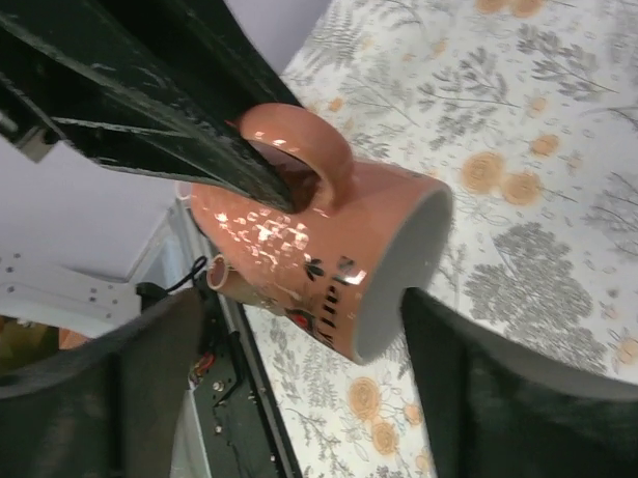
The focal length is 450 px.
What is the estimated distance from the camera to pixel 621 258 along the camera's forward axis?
0.310 metres

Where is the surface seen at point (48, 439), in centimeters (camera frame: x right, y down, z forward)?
(-3.8, 2.8, 6.2)

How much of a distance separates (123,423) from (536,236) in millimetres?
341

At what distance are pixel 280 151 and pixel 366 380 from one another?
352 millimetres

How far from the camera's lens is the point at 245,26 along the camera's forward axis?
0.660 m

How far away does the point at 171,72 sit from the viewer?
0.369 feet

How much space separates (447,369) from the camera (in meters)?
0.105

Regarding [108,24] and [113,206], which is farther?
[113,206]

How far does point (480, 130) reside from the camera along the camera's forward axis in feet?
1.352

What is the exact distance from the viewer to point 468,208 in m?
0.402

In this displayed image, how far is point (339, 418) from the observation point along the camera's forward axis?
44.9 cm

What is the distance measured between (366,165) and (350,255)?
0.097ft

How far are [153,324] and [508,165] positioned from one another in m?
0.353

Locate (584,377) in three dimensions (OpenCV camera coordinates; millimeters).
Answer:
(44, 23, 76)

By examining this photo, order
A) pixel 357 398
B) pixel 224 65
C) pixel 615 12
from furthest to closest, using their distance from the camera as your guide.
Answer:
pixel 357 398 → pixel 615 12 → pixel 224 65

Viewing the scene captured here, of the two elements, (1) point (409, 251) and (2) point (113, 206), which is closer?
(1) point (409, 251)

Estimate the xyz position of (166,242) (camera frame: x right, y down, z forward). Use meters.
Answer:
(-0.285, 0.006, 0.826)

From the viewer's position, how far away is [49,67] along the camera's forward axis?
4.94 inches

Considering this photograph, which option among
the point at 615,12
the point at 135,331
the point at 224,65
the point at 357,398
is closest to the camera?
the point at 135,331

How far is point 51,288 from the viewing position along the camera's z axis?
438 mm

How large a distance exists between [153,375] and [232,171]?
6.0cm

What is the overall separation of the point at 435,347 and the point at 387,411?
1.071 ft

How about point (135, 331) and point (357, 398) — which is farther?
point (357, 398)
